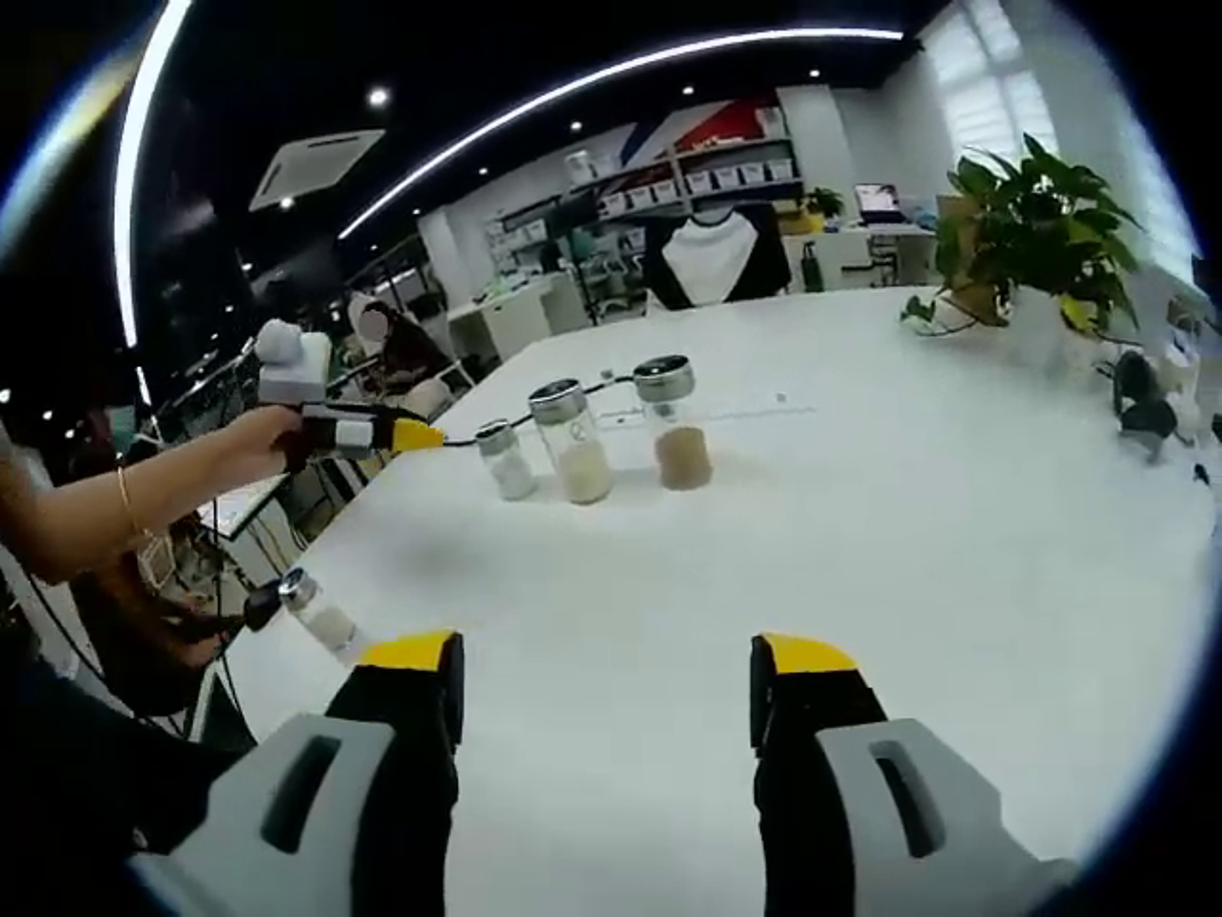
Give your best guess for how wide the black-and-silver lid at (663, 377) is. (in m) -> 0.053 m
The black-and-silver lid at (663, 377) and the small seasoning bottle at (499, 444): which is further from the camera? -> the small seasoning bottle
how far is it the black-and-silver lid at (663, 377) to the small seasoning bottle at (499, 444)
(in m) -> 0.197 m
